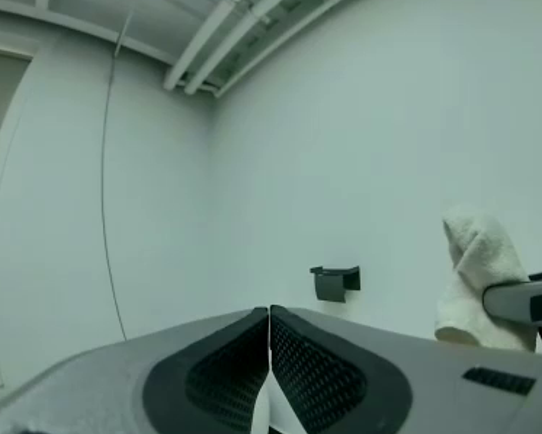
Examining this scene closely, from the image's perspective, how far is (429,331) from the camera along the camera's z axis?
2.117ft

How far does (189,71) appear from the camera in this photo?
1.54 m

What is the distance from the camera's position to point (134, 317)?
47.10 inches

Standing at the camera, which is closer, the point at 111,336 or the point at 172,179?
the point at 111,336

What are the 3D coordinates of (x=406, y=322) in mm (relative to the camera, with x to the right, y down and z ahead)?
(496, 395, 706)

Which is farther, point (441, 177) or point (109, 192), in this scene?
point (109, 192)

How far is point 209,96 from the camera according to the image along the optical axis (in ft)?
5.88

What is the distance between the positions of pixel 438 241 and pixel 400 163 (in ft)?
1.04

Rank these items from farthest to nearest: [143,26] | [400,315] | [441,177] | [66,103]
[143,26] > [66,103] > [400,315] > [441,177]

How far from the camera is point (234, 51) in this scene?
1570 mm

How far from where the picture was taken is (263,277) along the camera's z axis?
1206 mm

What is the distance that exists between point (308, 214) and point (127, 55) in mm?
1870

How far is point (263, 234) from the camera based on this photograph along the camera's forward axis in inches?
48.48

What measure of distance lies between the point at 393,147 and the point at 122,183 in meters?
1.53

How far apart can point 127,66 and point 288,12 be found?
4.361ft

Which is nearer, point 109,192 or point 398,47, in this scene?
point 398,47

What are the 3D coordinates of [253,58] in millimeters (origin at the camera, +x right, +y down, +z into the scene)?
(-116, -1134, 1336)

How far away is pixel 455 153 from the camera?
620 mm

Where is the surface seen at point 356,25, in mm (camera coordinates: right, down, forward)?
(467, -997, 870)

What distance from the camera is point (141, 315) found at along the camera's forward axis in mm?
1227

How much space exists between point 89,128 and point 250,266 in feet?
4.59

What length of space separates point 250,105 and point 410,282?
1398mm

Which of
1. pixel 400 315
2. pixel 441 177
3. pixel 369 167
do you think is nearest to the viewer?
pixel 441 177
